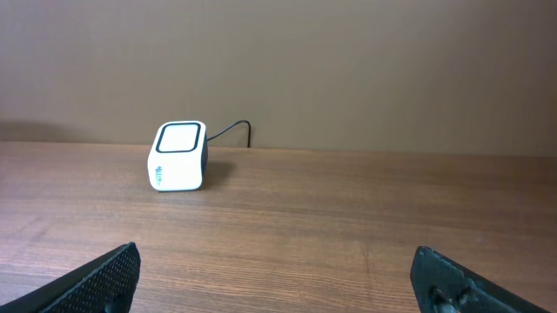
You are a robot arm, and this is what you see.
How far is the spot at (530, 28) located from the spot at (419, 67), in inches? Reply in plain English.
Taking depth into account, the spot at (530, 28) and the spot at (419, 67) are 7.1 inches apart.
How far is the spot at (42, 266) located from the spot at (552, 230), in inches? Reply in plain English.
Taking depth into account, the spot at (42, 266) and the spot at (552, 230) are 25.8 inches apart.
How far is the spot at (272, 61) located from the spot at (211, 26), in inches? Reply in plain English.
Taking depth into account, the spot at (272, 61) and the spot at (211, 26) are 5.4 inches apart.
